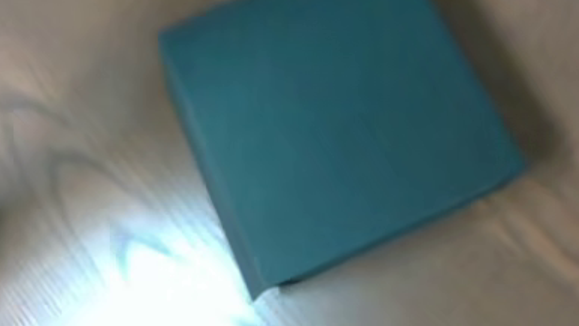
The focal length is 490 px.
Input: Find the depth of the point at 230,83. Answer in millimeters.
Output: ~356 millimeters.
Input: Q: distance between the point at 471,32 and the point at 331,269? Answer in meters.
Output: ~0.228 meters.
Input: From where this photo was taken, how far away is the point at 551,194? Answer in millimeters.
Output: ~367 millimeters.
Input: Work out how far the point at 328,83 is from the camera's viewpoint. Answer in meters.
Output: ~0.337 meters.
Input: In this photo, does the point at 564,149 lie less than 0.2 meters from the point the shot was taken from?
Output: Nope.
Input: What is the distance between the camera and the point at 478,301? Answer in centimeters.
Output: ~36.3 centimeters.
